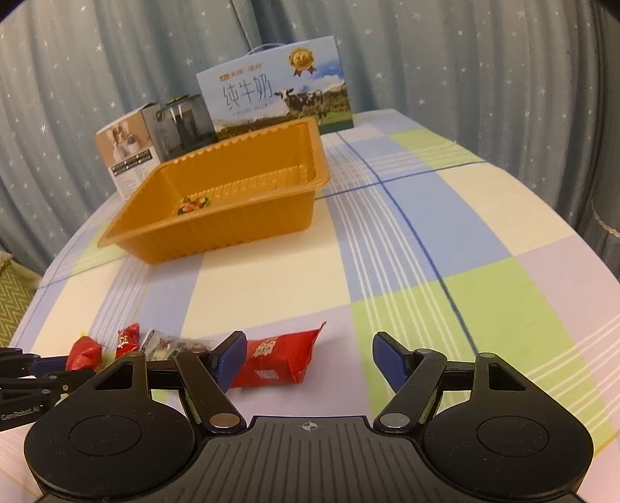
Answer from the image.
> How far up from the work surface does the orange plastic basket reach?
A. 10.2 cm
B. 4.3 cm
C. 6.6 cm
C
